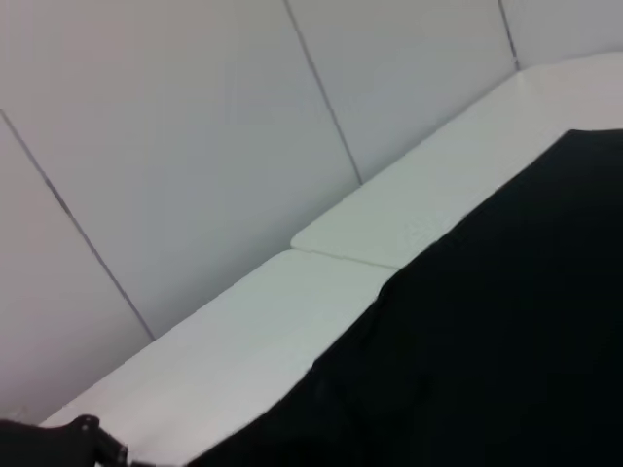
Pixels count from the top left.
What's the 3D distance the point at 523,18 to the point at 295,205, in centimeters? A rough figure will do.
52 centimeters

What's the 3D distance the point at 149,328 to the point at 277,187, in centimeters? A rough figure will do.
27 centimeters

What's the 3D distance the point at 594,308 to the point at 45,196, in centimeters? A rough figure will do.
62 centimeters

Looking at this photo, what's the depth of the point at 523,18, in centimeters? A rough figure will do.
102 centimeters

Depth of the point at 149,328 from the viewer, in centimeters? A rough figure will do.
83 centimeters

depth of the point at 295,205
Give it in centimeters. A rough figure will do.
90 centimeters

